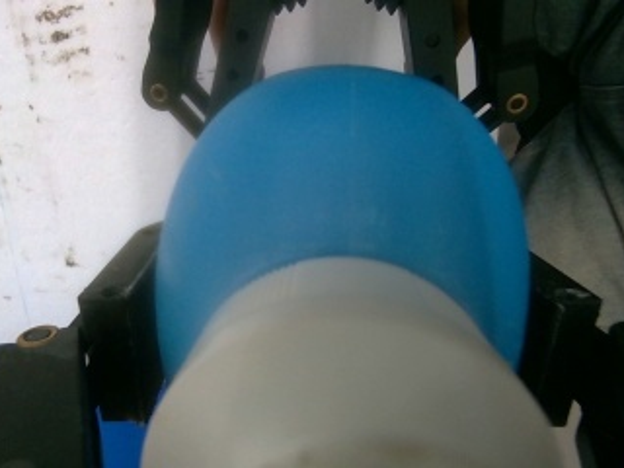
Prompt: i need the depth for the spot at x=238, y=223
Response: 81 mm

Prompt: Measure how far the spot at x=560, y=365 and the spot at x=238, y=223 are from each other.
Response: 70 mm

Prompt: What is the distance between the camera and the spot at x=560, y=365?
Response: 89 mm

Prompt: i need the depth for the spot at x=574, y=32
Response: 360 mm

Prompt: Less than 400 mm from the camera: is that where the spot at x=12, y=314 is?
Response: yep

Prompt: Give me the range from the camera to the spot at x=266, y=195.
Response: 81 mm

